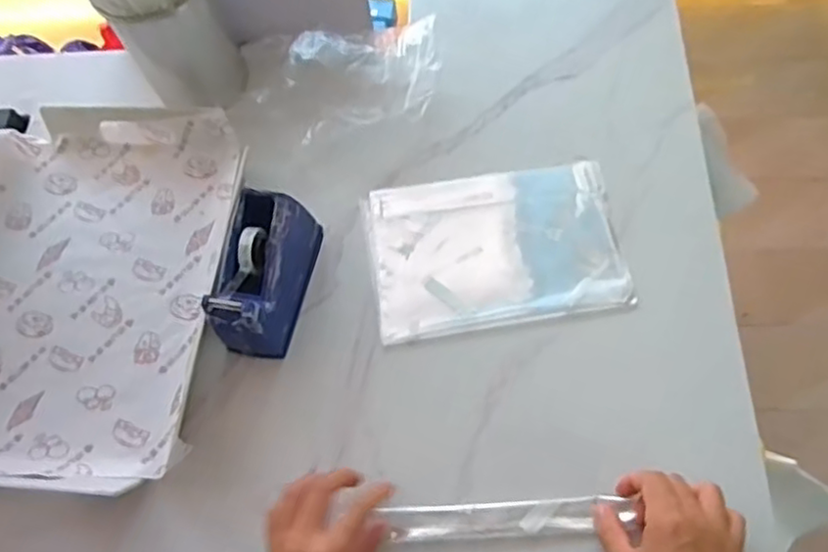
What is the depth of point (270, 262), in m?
0.56
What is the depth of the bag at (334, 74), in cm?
67.8
